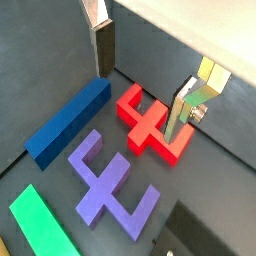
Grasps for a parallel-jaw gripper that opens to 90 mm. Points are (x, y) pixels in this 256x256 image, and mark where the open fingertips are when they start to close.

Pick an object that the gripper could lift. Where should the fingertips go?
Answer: [[105, 161], [129, 194]]

